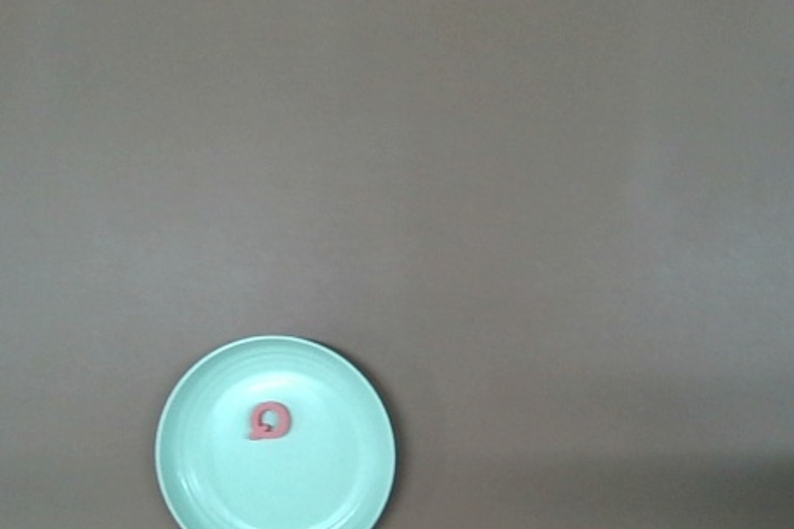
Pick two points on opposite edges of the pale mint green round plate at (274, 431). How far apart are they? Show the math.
True span: about 19.9 cm
Opposite edges: (156, 455), (394, 455)
Apparent span = 394 - 156 = 238 px
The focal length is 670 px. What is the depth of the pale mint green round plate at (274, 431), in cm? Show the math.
Distance = focal length * true span / apparent span = 670 * 19.9 / 238 = 56.0 cm
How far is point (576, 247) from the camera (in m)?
0.565
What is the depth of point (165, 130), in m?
0.576
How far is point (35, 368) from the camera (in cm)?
58.6
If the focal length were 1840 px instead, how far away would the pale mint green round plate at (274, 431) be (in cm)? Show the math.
Distance = focal length * true span / apparent span = 1840 * 19.9 / 238 = 153.8 cm
